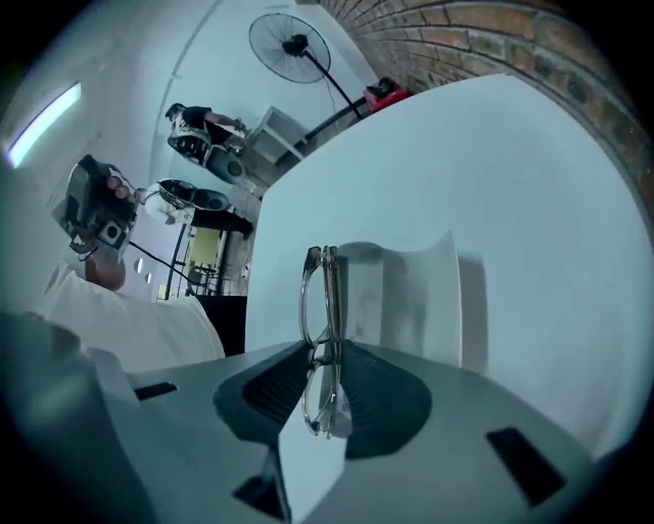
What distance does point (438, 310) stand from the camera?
0.362 feet

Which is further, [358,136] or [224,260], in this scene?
[224,260]

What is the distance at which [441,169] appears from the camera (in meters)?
0.13

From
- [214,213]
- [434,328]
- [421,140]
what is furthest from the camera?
[214,213]

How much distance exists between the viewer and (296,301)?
0.701 feet

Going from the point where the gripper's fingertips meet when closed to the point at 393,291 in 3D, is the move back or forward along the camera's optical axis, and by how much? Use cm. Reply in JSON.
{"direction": "forward", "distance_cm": 3.1}

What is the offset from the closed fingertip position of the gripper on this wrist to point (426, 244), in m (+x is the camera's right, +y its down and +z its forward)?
(0.099, -0.072, 0.021)

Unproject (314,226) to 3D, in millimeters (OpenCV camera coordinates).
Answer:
(-19, -56, 223)

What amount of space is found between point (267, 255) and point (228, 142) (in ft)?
4.95

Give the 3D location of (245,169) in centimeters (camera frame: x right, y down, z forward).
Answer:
(-83.3, -97.5, 133.0)

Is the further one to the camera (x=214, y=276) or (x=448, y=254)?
(x=214, y=276)

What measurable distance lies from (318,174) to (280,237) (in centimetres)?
13.2

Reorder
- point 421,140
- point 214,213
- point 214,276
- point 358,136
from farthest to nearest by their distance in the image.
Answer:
point 214,276
point 214,213
point 358,136
point 421,140

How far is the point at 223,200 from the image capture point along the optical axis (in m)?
1.69

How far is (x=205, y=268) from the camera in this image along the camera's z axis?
2195 mm

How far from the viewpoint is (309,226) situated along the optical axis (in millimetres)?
230

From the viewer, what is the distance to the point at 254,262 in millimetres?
315

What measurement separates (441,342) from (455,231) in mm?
96

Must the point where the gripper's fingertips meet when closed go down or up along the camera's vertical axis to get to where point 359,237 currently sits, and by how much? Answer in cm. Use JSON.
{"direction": "up", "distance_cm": 8.4}

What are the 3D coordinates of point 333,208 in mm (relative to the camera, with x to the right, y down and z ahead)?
(9, -78, 208)

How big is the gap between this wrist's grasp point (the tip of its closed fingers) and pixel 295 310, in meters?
0.11

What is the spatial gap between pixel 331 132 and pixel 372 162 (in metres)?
2.01

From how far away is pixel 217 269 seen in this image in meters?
2.34

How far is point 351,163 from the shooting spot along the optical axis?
20.8cm

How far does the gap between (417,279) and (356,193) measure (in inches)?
5.13

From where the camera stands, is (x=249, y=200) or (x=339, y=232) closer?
(x=339, y=232)

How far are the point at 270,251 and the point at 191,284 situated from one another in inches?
109.64
